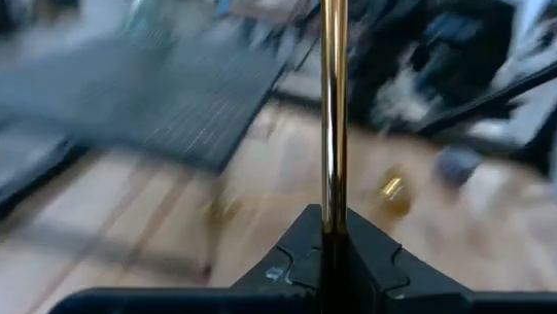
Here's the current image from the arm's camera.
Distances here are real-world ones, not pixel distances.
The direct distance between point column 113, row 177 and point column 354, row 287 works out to 410 mm.
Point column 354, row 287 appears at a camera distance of 73 mm.
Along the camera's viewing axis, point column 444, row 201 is 499 mm out.
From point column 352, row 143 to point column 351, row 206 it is 186 mm.
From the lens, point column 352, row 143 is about 607 mm away.
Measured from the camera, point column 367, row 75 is 624 mm away.
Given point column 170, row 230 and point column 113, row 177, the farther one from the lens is point column 113, row 177.
